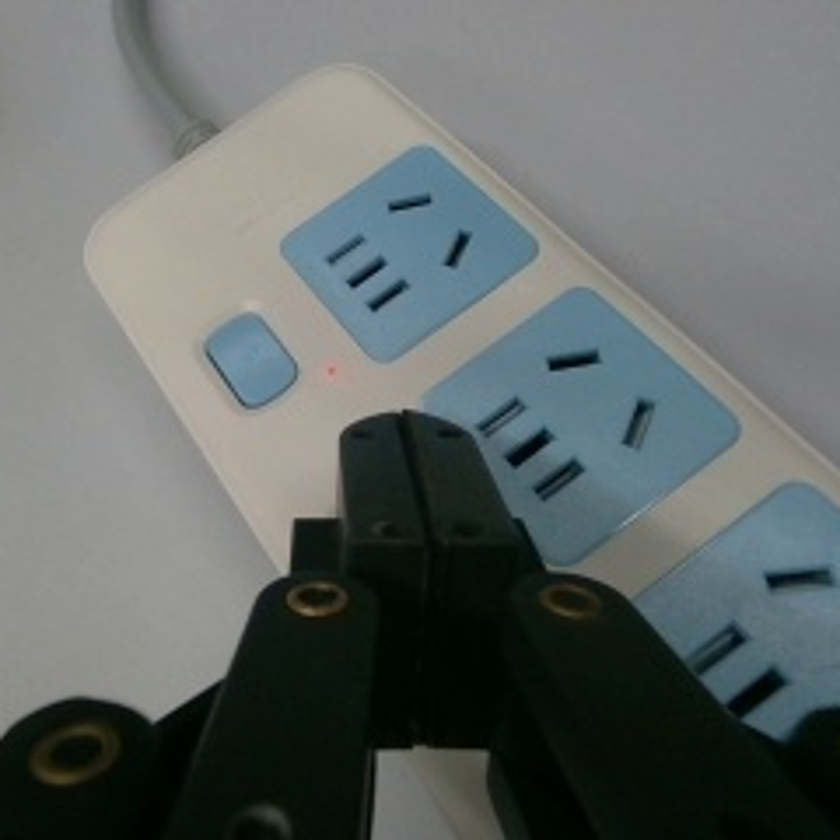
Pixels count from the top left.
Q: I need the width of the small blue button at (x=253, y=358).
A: roughly 0.011 m
